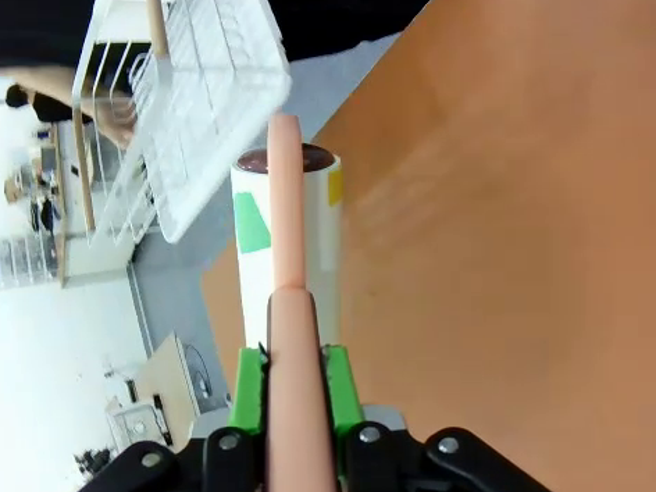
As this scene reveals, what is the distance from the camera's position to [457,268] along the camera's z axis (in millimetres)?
482

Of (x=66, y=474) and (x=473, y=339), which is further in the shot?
(x=66, y=474)

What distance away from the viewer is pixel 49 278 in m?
4.771

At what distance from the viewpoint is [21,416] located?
14.028 feet

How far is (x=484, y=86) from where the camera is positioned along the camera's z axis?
426mm

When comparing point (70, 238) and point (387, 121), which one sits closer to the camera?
point (387, 121)

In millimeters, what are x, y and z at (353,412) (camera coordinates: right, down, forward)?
(6, 40, 118)

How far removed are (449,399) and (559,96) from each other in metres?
0.319

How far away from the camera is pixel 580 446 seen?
37.2 cm

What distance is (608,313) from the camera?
1.146 ft

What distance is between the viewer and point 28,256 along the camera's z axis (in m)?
4.599

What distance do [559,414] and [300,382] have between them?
357 mm

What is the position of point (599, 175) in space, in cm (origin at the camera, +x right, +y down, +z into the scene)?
(20.8, -5.4, 34.5)

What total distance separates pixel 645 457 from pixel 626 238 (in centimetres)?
17.5

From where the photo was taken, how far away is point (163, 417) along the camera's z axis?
220.7 centimetres

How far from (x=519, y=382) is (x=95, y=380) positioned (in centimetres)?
527.9

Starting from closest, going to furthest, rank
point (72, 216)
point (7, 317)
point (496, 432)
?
1. point (496, 432)
2. point (72, 216)
3. point (7, 317)

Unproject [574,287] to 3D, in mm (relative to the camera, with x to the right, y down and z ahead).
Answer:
(200, 32, 374)

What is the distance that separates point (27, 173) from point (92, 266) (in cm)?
124.6

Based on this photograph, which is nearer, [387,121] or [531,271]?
[531,271]

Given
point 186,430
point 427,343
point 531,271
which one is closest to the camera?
point 531,271

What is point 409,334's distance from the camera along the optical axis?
1.808 feet

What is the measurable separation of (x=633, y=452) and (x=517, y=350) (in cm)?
14.2
